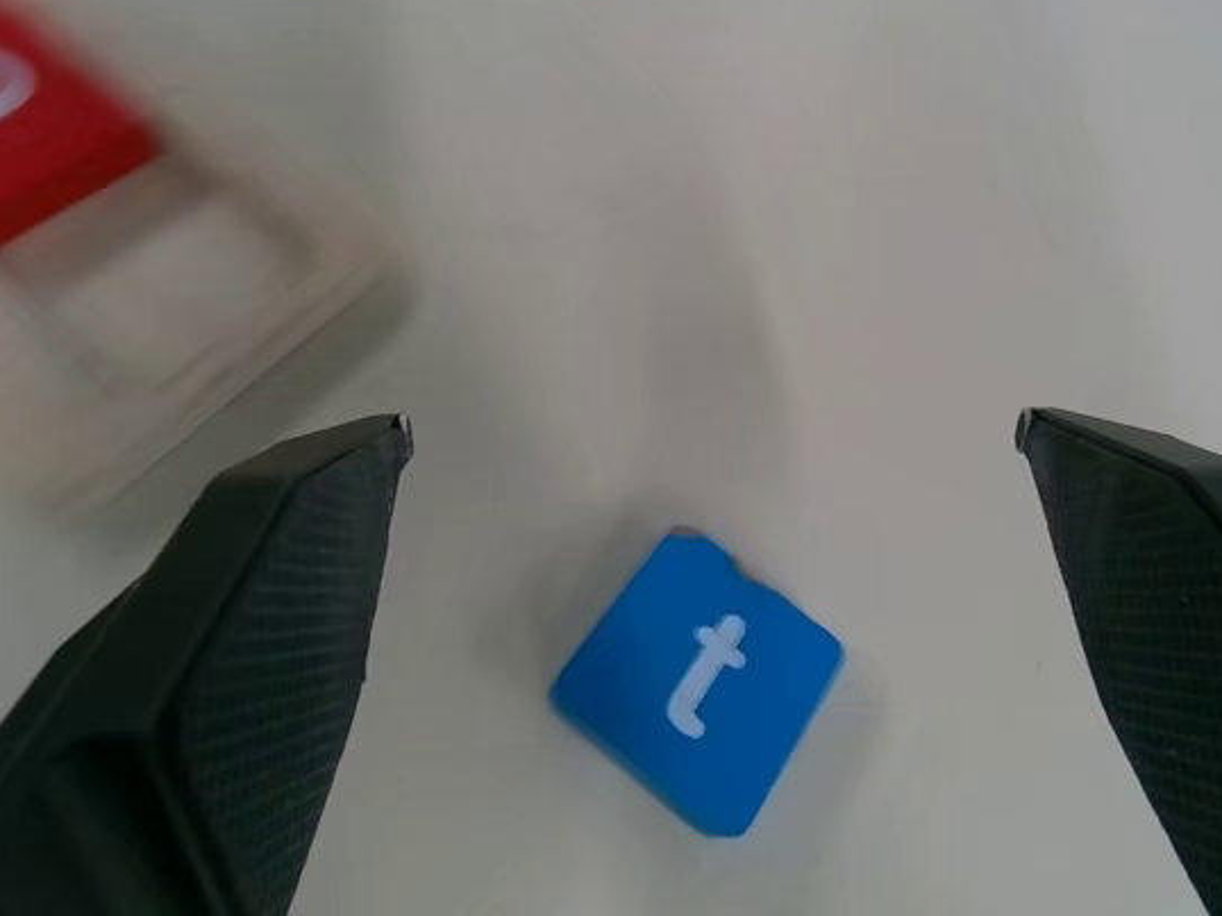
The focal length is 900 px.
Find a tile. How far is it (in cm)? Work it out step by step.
Position in the image: (700, 680)
Endpoints: (633, 777), (776, 591)
Apparent size = √((776 − 633)² + (777 − 591)²) = 235 px
Physical size ≈ 3.4 cm
Depth = focal length × physical size ÷ apparent size = 900 × 3.4 ÷ 235 = 13.0 cm
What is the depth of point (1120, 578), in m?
0.081
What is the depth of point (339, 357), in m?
0.143
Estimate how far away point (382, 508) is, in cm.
9.5
